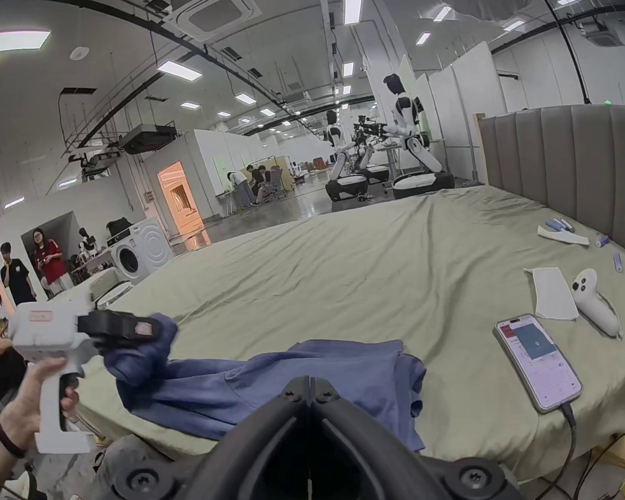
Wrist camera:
depth of the point at (x=229, y=140)
A rough figure will do.
Roughly 7.5 m.
How far is the point at (x=488, y=114) from me, looking through this camera? A rough figure will do.
2.1 m or so.
Check whether the distance from the camera to the point at (x=292, y=165) is below 14 m.
yes
What depth would a depth sensor at the camera report for the point at (x=269, y=214)? A rough figure will do.
Roughly 5.4 m.
Which is the far one, the point at (x=487, y=336) or the point at (x=317, y=238)?
I think the point at (x=317, y=238).
